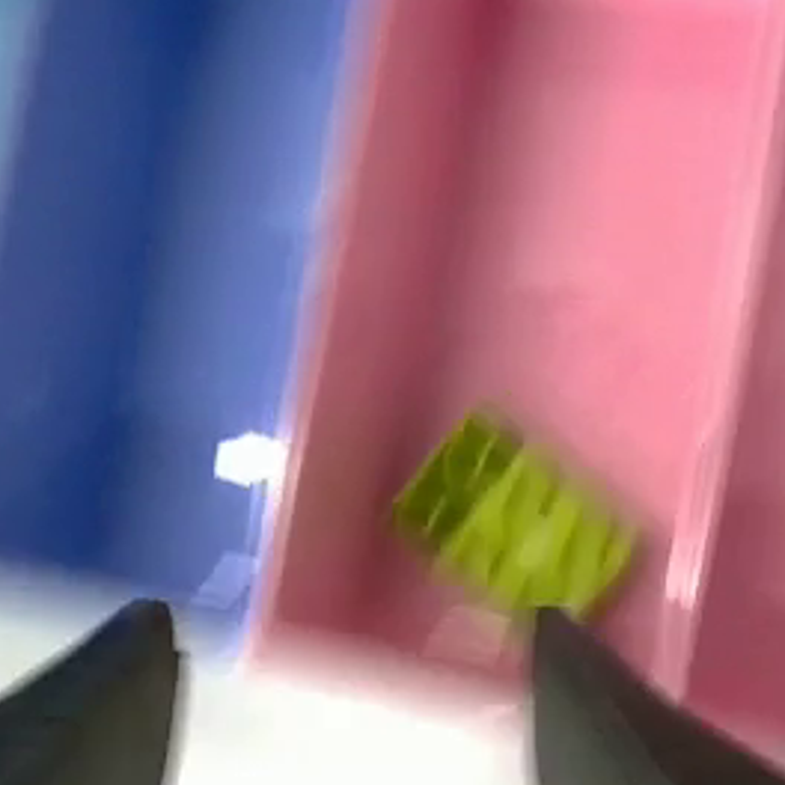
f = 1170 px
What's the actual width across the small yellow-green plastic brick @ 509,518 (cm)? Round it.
3 centimetres
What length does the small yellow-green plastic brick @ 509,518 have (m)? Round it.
0.05 metres
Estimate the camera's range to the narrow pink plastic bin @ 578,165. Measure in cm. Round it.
27 centimetres
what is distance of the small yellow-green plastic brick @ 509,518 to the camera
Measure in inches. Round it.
10 inches
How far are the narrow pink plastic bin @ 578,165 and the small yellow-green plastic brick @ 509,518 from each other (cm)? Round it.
9 centimetres
